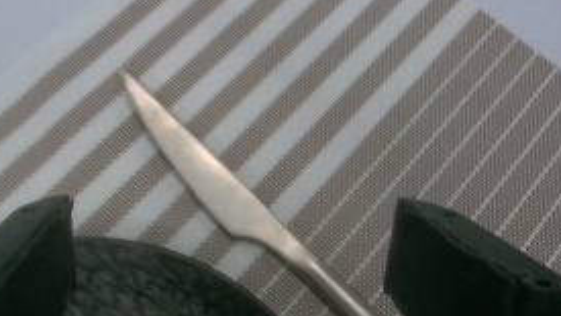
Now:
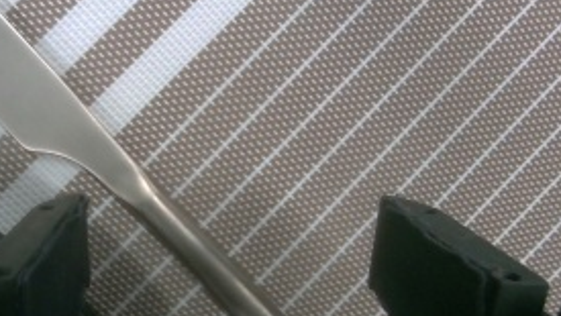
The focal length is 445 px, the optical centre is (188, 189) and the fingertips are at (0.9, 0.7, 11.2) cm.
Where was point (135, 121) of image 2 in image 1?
[295, 218]
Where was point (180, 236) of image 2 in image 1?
[331, 290]
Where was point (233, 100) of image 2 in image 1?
[355, 203]
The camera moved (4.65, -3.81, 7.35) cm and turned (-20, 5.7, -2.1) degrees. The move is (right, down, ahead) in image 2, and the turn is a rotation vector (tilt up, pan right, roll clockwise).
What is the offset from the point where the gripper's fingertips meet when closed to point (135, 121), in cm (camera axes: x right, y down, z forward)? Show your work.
Match in image 1: (295, 218)
Lens distortion: small
Corrected for the turn = (295, 218) rotated by (20, -5.7, 2.1) degrees = (254, 63)
Shift in x = 254 - 135 = 119 px
Pixels from centre = 254 - 188 = 66 px
Depth = (focal length · move right - pixels from centre · move ahead) / shift = (445 · 4.65 - 66 · 7.35) / 119 = (2069.25 - 485.1) / 119 = 1584.15 / 119 = 13.3 cm
Right of the camera = (x - centre x) · depth / focal length = (135 - 188) · 13.3 / 445 = -1.6 cm
Down from the camera = (y - centre y) · depth / focal length = (121 - 189) · 13.3 / 445 = -2.0 cm
From the fingertips = (right, down, depth) - fingertips = (-1.6, -2.0, 13.3) - (0.9, 0.7, 11.2) = (-2.5, -2.7, 2.1) cm
Would closing now pinch that exact spot? no
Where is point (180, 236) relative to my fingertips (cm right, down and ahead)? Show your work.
Match in image 1: (331, 290)
Lens distortion: small
Corrected for the turn = (331, 290) rotated by (20, -5.7, 2.1) degrees = (280, 136)
Shift in x = 280 - 180 = 100 px
Pixels from centre = 280 - 188 = 92 px
Depth = (focal length · move right - pixels from centre · move ahead) / shift = (445 · 4.65 - 92 · 7.35) / 100 = (2069.25 - 676.2) / 100 = 1393.05 / 100 = 13.9 cm
Right of the camera = (x - centre x) · depth / focal length = (180 - 188) · 13.9 / 445 = -0.2 cm
Down from the camera = (y - centre y) · depth / focal length = (236 - 189) · 13.9 / 445 = 1.5 cm
From the fingertips = (right, down, depth) - fingertips = (-0.2, 1.5, 13.9) - (0.9, 0.7, 11.2) = (-1.1, 0.8, 2.7) cm
Would closing now pinch that exact spot? no
